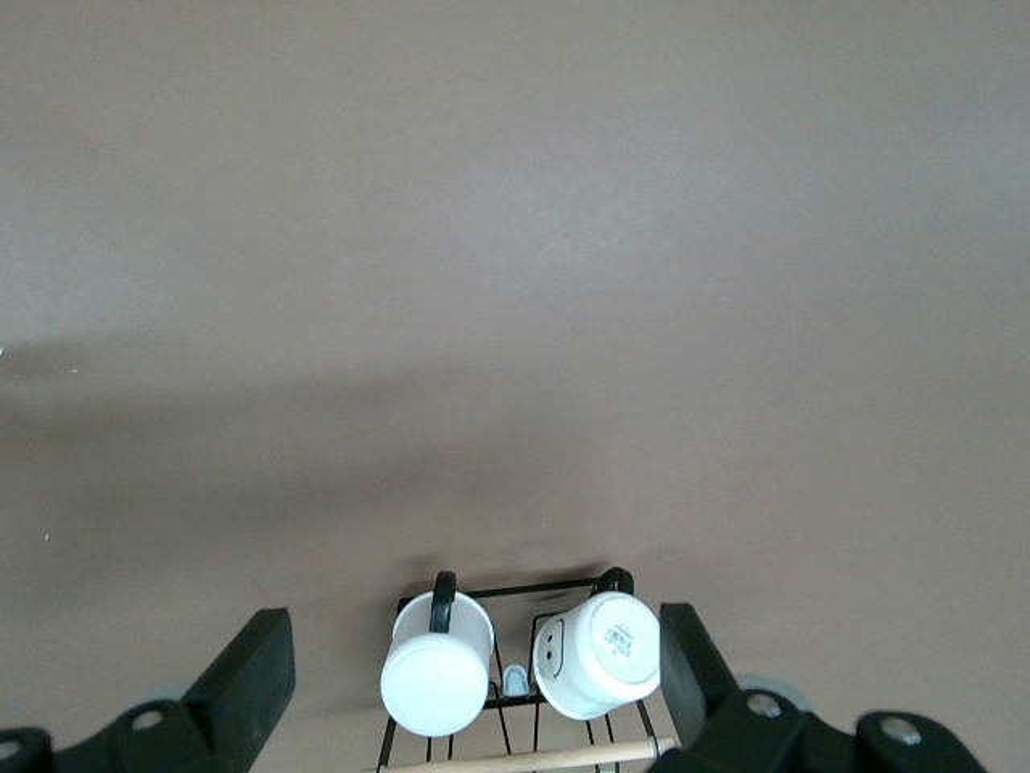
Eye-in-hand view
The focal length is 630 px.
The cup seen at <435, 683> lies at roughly 48.1 cm from the camera.
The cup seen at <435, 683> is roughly 7.9 cm across.
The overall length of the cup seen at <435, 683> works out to 11.6 cm.
